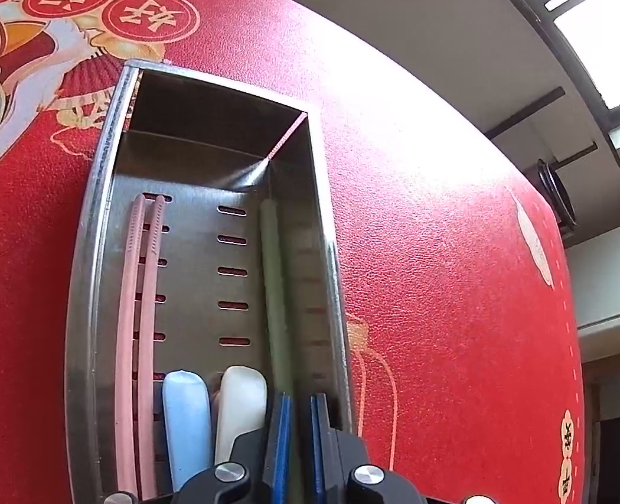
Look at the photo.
Prompt: Which is nearer in depth, the blue spoon near (x=183, y=424) or the green chopstick near (x=273, y=283)?
Response: The blue spoon.

Prompt: How far does the steel utensil tray near (x=89, y=283) lie from the point of view of this shot? Round it. Spell it out.
Response: Nine centimetres.

Prompt: Is it the point at (x=307, y=90) or the cream spoon near (x=238, y=407) that's closer to the camera?
Response: The cream spoon near (x=238, y=407).

Prompt: What's the length of the vector from the cream spoon near (x=238, y=407) to the blue spoon near (x=183, y=424)? Round it. Spell it out.
Response: Two centimetres.

Prompt: Depth estimate for the point at (x=14, y=123), please. Round it. Spell it out.
Response: Thirteen centimetres.

